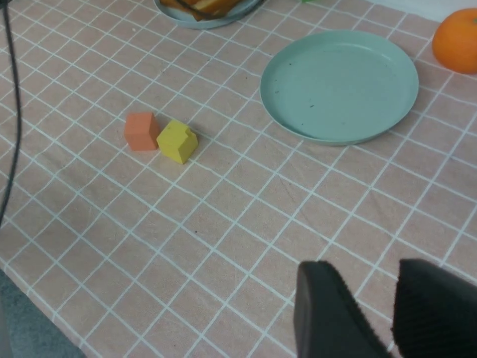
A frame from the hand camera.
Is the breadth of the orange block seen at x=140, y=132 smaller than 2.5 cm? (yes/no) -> no
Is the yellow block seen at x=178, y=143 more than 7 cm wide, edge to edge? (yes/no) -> no
